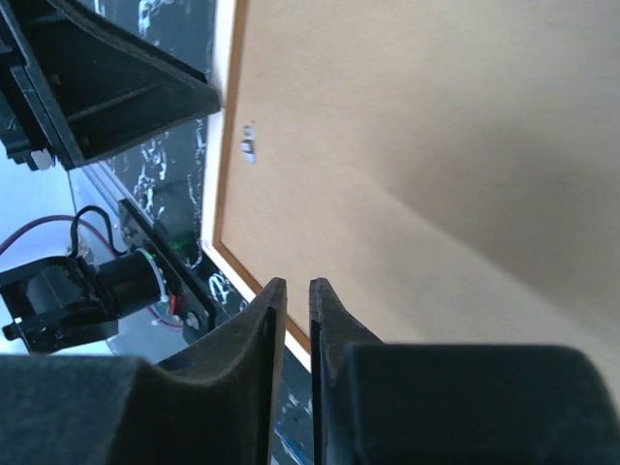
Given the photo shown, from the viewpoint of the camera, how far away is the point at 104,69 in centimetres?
19.7

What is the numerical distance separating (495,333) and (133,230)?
423 millimetres

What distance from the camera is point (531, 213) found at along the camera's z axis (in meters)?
0.146

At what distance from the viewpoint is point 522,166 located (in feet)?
0.469

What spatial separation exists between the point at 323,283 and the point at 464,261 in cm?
7.0

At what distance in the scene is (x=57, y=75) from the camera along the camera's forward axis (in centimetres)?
18.8

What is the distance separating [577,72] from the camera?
0.123m

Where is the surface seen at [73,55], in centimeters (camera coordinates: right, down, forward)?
(-10.5, -7.9, 18.8)

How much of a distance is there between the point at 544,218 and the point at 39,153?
0.208 m

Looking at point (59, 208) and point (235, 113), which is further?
point (59, 208)

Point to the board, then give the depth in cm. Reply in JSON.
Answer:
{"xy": [487, 145], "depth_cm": 14.9}

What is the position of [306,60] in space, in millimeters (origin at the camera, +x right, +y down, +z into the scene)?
(-1, -82, 200)

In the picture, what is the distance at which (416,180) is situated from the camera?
0.177m

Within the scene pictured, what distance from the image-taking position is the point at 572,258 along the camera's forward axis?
0.462 ft

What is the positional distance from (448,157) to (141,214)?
393 millimetres

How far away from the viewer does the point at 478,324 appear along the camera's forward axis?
0.579ft

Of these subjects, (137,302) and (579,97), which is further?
(137,302)

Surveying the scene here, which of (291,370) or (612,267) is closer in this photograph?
(612,267)
